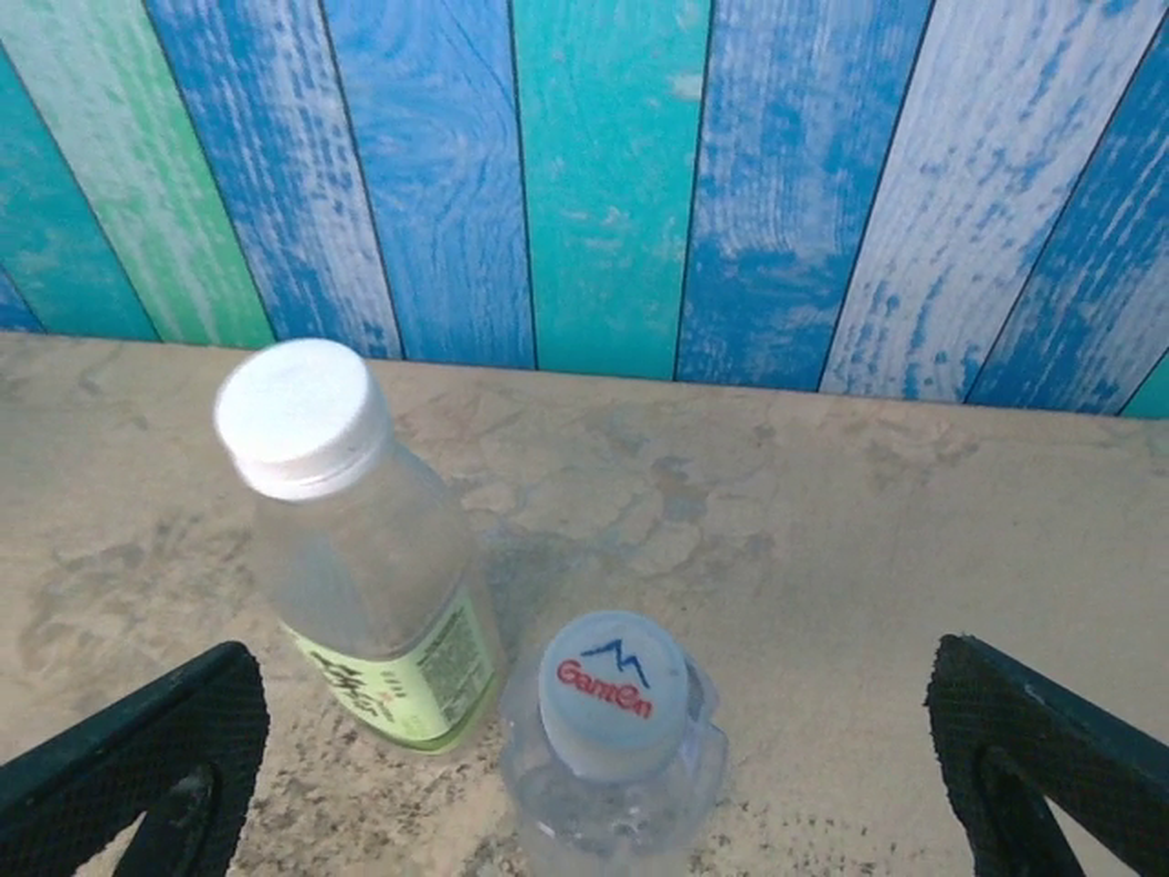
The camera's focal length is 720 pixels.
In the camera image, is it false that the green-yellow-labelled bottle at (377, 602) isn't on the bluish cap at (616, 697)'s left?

Yes

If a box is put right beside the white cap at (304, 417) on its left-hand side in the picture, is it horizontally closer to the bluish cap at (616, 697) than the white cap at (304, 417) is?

No

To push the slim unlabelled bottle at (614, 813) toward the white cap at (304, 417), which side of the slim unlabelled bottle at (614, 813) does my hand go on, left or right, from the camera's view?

Right

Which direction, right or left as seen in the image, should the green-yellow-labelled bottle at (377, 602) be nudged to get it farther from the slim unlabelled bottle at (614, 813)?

Left

